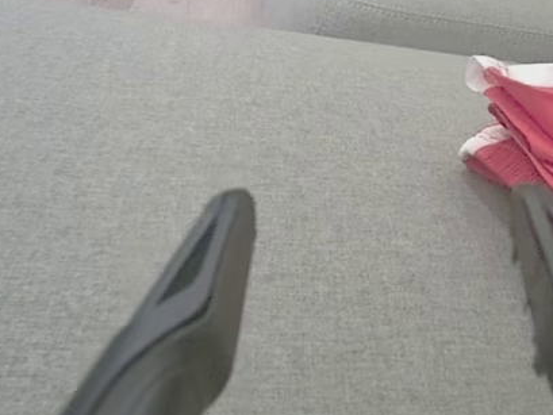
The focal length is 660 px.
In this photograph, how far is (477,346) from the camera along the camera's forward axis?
0.247 meters

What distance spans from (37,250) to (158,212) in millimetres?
48

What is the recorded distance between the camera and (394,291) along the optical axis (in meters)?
0.264

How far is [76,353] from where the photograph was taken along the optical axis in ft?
0.765

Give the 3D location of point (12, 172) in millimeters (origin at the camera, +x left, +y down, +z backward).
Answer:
(110, -16, -299)

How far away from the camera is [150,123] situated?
1.116 feet

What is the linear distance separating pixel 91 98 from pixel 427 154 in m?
0.177

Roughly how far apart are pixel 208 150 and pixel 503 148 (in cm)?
14.0

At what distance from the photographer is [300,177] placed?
1.034 feet

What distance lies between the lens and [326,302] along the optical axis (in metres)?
0.257

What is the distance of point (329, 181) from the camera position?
1.030 feet

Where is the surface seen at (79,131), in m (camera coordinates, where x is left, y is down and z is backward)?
(0.092, -0.037, -0.328)

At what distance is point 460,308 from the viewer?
260mm

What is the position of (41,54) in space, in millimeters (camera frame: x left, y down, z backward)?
(132, -88, -394)

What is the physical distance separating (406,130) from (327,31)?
363 mm

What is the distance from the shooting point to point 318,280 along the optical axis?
0.265 metres
